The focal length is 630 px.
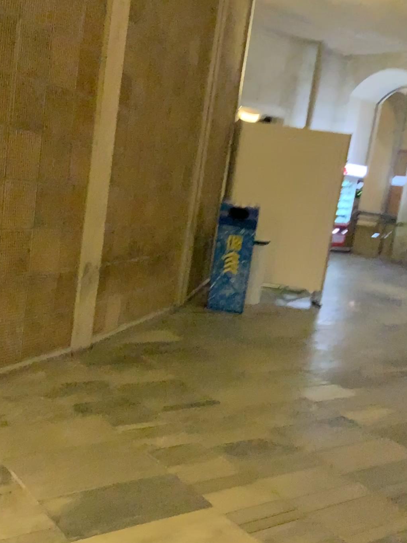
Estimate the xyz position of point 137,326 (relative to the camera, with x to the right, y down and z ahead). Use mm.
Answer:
(-508, 420, 4806)

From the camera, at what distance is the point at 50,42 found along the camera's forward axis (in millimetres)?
3268

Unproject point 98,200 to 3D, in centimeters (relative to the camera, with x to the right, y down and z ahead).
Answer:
(-65, -43, 390)

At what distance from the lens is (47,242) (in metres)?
3.55

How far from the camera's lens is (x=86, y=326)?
13.3ft

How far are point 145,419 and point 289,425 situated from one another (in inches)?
30.2

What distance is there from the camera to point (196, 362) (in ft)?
13.8

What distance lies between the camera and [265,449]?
2.96 meters

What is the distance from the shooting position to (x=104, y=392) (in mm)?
3405

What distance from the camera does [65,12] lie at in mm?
3327

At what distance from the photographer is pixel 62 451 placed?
2.62m

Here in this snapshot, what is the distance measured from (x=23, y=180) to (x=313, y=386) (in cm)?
218

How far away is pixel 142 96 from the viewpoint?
14.2 ft

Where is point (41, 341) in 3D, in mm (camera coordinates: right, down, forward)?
(-954, 412, 3686)
